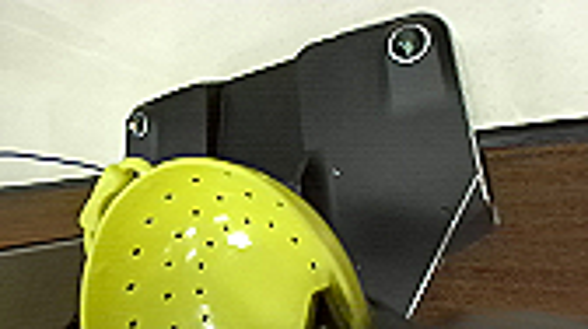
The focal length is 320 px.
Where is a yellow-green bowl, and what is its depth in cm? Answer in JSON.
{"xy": [211, 253], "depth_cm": 15.2}
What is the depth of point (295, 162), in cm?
51.7
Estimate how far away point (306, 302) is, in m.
0.13
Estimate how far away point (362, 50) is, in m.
0.46
